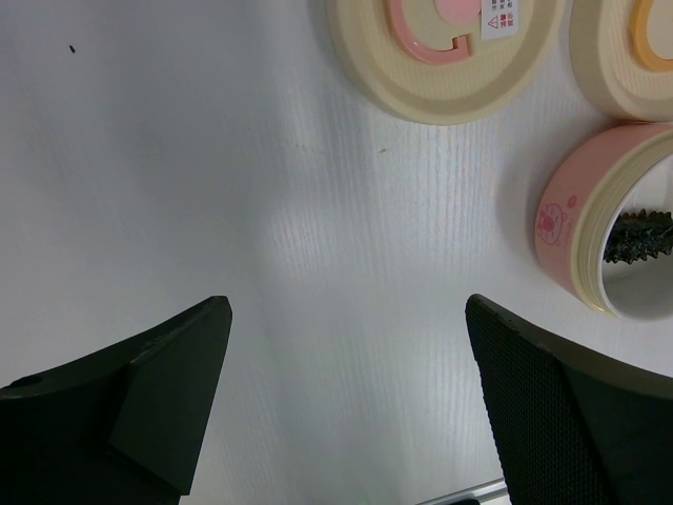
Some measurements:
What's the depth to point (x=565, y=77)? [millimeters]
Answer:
about 232 mm
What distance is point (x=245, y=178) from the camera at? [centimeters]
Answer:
about 21.4 cm
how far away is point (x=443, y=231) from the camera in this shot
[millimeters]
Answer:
about 252 mm
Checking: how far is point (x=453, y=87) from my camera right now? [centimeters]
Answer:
about 20.8 cm
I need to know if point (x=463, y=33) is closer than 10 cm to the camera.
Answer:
nope
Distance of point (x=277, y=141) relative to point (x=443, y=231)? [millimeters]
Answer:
about 113 mm
